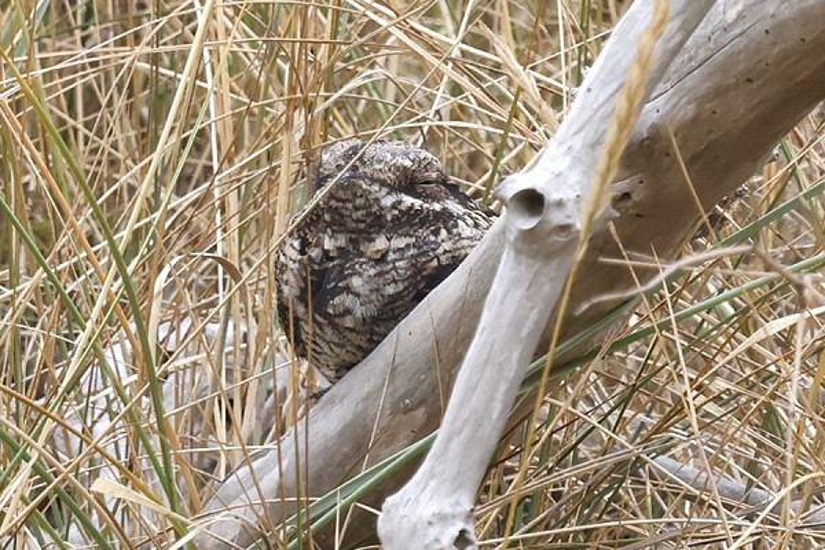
I'm wondering how far the spot at (314, 244) is from the nightjar at (370, 248). 1.6 inches
Measure the straight-line distance from the spot at (492, 326) to the spot at (410, 403). 11.6 inches
Is the nightjar less than 20 inches away from where the picture was taken? No
Out of the spot at (492, 326) and the spot at (410, 403), which is closer in? The spot at (492, 326)
What distance separates the spot at (314, 244) from the camera? 44.0 inches
Where along the depth axis is the spot at (392, 263), counting from the camera? 42.6 inches
